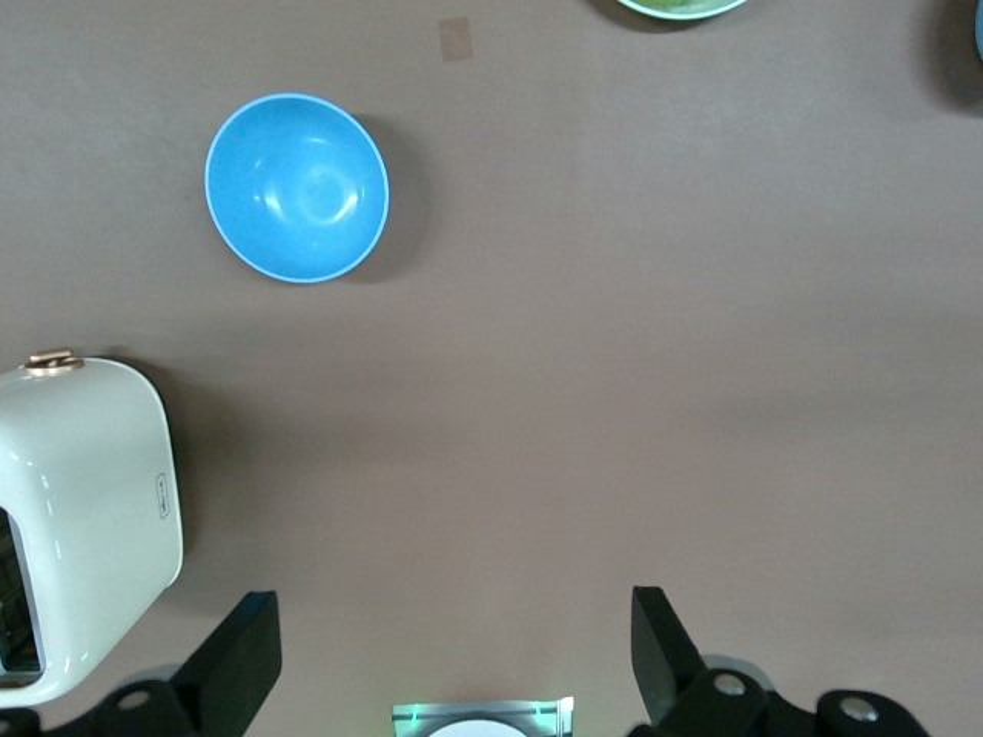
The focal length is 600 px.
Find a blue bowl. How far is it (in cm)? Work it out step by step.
Location: (295, 172)
Edge pixels: (296, 94), (296, 281)
Span in pixels = 281 - 94 = 187 px
Actual span ≈ 13.6 cm
Distance from the camera = focal length · actual span / span in pixels = 600 · 13.6 / 187 = 43.6 cm
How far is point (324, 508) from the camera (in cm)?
57.2
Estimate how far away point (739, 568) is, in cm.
60.5
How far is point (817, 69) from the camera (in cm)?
47.7
